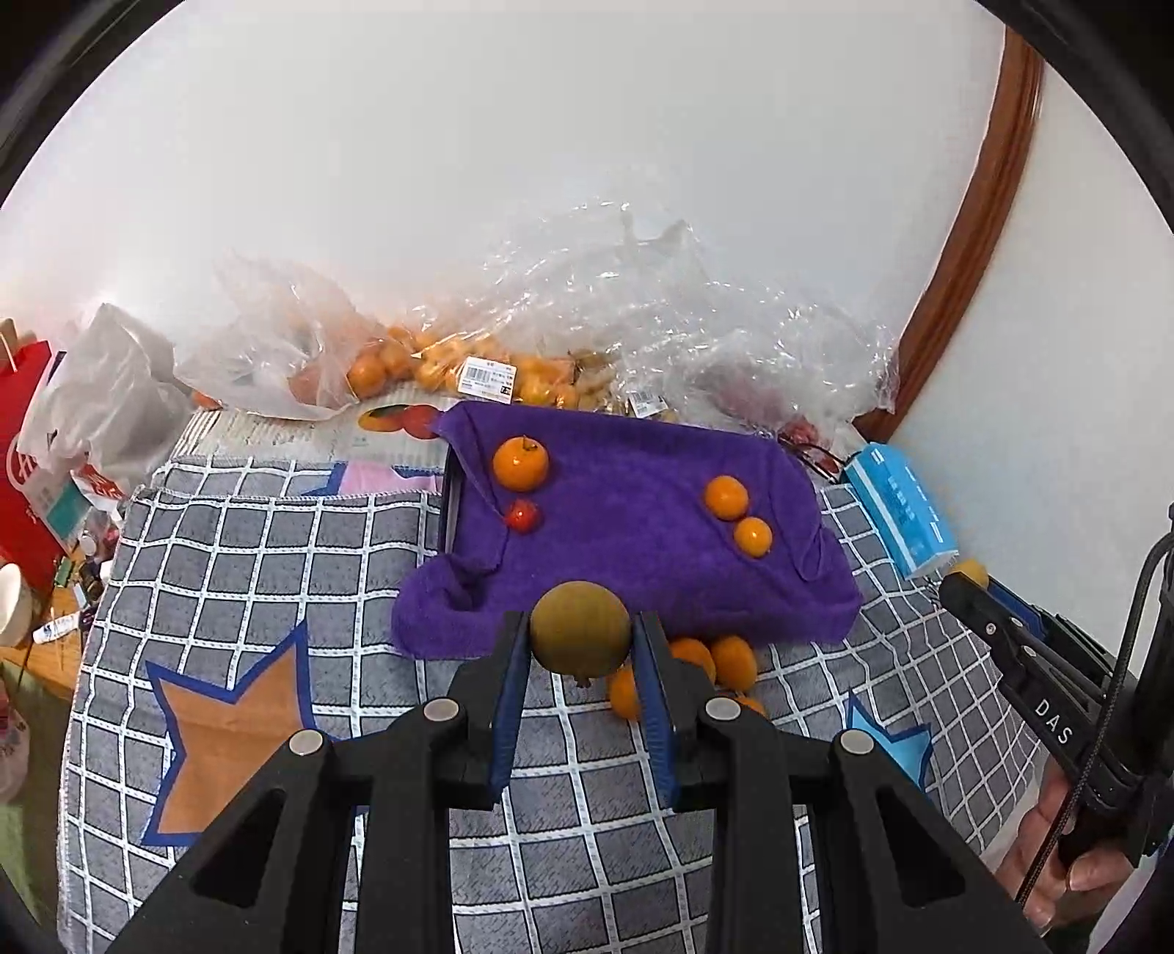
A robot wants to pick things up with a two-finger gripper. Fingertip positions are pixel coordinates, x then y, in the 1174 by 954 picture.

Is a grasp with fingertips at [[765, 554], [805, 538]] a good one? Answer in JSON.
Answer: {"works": false, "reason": "finger_hits_object"}

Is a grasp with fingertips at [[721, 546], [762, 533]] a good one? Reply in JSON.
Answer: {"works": true}

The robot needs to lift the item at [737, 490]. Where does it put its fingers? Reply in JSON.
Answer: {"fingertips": [[707, 527], [784, 555]]}

